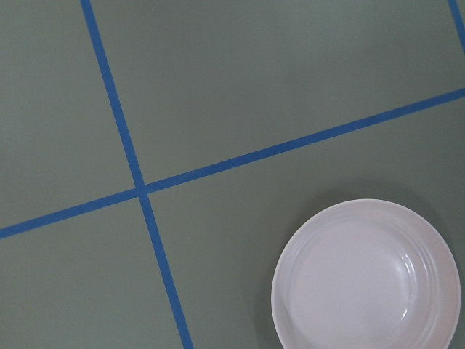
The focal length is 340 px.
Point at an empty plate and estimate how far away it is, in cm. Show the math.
Pixel: (367, 281)
Edge pixels: (274, 274), (458, 274)
Size in the image = 458 − 274 = 184 px
True size ≈ 19.7 cm
Distance from the camera = focal length × true size ÷ size in the image = 340 × 19.7 ÷ 184 = 36.4 cm
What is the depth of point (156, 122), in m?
0.366
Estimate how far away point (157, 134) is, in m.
0.366
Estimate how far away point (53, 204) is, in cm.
35.6
